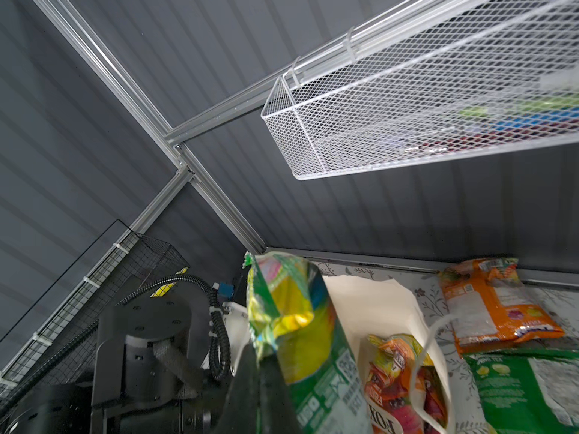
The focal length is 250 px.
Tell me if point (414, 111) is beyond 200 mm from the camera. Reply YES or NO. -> YES
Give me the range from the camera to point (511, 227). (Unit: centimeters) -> 47.3 cm
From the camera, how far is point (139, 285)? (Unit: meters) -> 0.578 m
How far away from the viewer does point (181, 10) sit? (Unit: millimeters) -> 401 mm
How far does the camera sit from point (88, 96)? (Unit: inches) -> 20.6 in
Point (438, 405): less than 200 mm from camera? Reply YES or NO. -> NO
